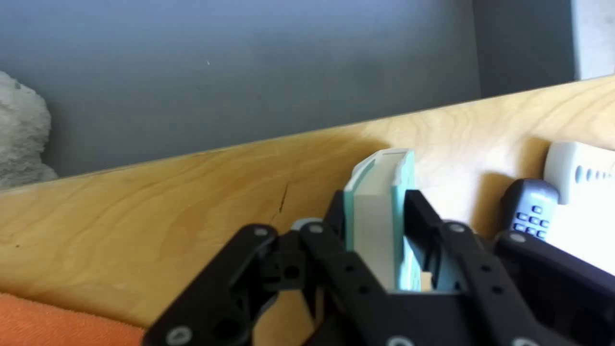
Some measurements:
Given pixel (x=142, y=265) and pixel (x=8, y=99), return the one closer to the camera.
pixel (x=142, y=265)
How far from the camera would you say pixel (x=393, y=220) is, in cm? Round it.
15
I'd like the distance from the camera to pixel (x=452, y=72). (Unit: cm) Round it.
57
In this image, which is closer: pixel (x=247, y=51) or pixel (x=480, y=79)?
pixel (x=247, y=51)
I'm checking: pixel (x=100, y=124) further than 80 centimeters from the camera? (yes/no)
No.
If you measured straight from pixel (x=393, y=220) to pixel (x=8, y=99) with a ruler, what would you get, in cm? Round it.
38
